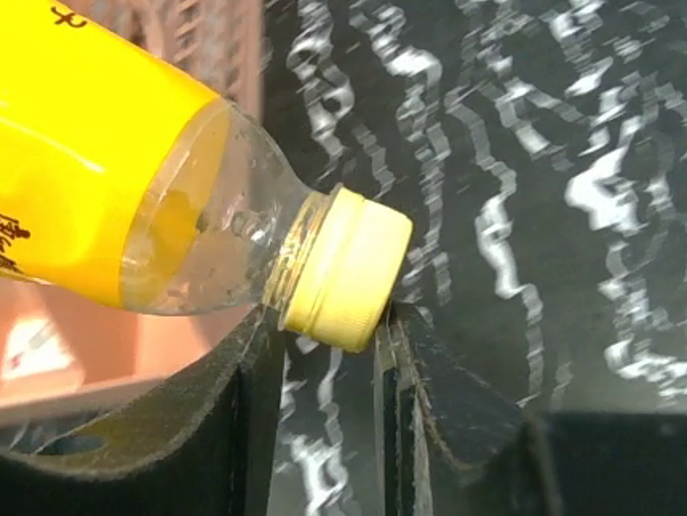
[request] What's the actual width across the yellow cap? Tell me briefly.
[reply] I'd estimate 0.7 in.
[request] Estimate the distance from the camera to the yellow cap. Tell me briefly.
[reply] It's 5.1 in away.
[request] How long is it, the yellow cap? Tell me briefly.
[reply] That's around 1.1 in.
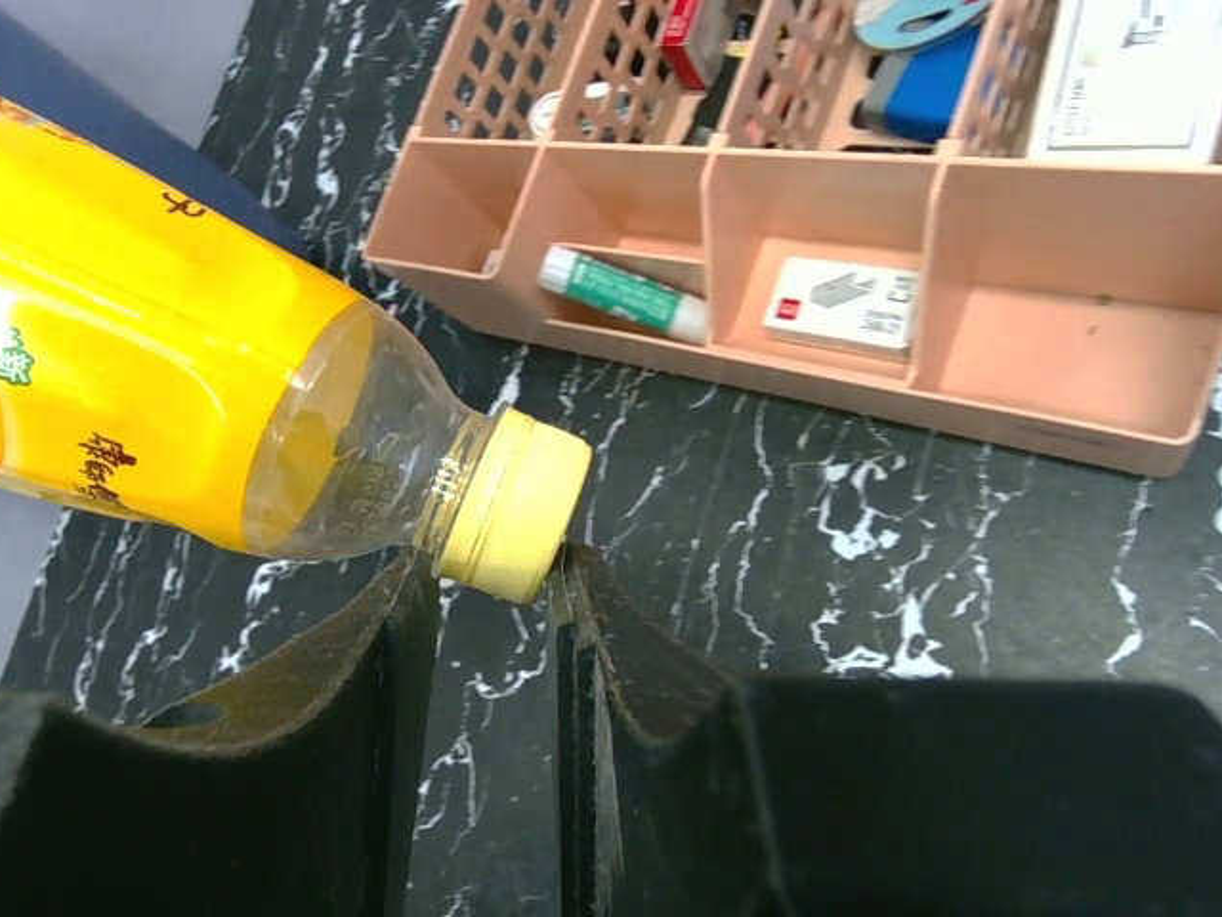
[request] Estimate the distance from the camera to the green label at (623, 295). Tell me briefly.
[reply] It's 13.7 in away.
